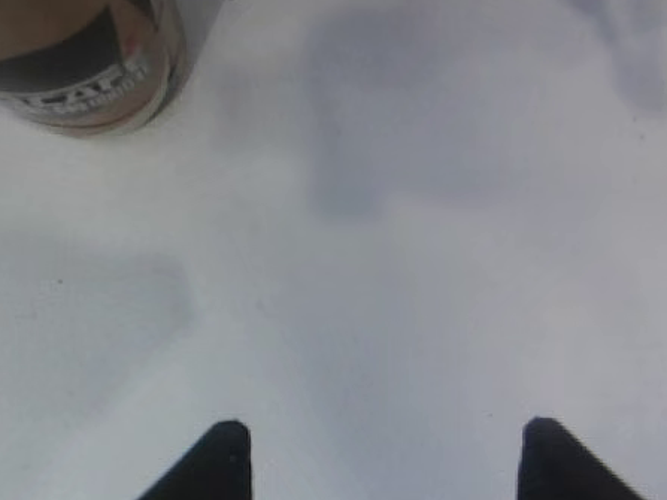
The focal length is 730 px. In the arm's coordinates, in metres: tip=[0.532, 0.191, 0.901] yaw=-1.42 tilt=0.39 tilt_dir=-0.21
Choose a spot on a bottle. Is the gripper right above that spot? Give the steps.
Bottle: at (66, 33)
Going straight down, the gripper lands at: (327, 372)
Error right in the image ≈ -0.060 m
Error up in the image ≈ 0.080 m
Image right, in the arm's axes = (cos(yaw), sin(yaw)) = (cos(-1.42), sin(-1.42)) = (0.150, -0.989)
Image up, in the arm's axes = (-sin(yaw), cos(yaw)) = (0.989, 0.150)
Move = error right × image right + error up × image up = -0.060 × (0.150, -0.989) + 0.080 × (0.989, 0.150) = (0.070, 0.071) m
Goal = tip + move = (0.532, 0.191) + (0.070, 0.071) = (0.602, 0.262) m
Distance to move = √(0.070² + 0.071²) = 0.100 m
Lined up (within 0.02 m)? 0.100 ≥ 0.02, so no
